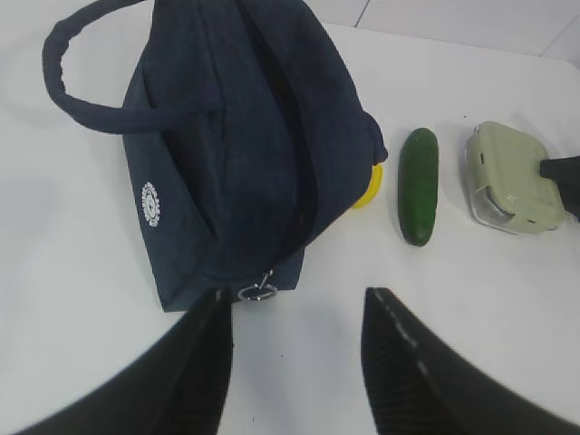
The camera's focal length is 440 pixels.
shallower of the point at 173,253 and the point at 209,217: the point at 209,217
measured depth of the point at 136,347: 0.299 m
camera range to the point at 459,155: 0.535 m
the point at 258,230-the point at 133,332 closer to camera: the point at 258,230
dist the point at 173,253 to the point at 459,155: 0.379 m
